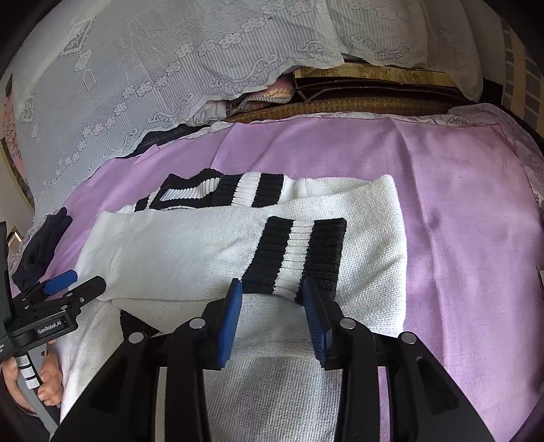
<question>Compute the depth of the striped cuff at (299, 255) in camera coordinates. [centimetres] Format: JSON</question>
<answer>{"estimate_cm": 14.0}</answer>
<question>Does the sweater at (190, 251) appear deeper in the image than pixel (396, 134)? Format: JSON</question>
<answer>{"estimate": false}</answer>
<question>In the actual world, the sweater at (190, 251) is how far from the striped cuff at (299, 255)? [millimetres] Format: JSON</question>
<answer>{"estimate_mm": 91}</answer>
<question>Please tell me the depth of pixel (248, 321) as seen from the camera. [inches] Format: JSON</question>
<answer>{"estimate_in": 4.7}</answer>
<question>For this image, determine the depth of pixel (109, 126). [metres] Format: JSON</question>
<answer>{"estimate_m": 0.452}</answer>
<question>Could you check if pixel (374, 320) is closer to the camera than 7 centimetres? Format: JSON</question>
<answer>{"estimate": false}</answer>
